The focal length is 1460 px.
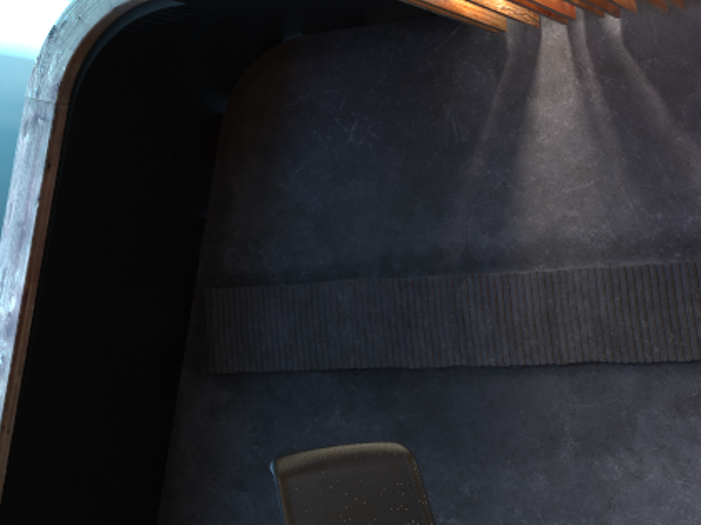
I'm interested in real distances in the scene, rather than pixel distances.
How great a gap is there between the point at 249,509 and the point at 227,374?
69 cm

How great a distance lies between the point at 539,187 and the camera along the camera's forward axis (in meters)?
7.57

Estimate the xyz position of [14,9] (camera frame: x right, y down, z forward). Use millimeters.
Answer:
(-1973, -1454, 8457)

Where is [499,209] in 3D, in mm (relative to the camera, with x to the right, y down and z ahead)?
(746, -277, 7654)

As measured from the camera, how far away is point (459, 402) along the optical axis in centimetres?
778

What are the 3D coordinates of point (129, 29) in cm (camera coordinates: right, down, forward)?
(-102, -106, 675)

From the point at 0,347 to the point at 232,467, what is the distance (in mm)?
1838

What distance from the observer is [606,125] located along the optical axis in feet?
24.4

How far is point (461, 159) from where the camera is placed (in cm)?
772

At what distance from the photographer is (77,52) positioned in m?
6.69

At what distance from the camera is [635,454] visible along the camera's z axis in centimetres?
746

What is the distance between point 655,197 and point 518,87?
0.84 m

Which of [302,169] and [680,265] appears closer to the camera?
[680,265]

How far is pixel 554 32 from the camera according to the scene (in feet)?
24.6

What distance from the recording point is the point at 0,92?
8.31 m

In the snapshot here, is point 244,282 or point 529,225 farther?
point 244,282

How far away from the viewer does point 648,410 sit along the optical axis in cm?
743

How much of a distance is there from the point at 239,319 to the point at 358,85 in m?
1.43

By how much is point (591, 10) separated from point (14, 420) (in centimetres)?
330

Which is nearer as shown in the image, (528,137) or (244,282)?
(528,137)

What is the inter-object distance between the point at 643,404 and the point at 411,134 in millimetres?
1691
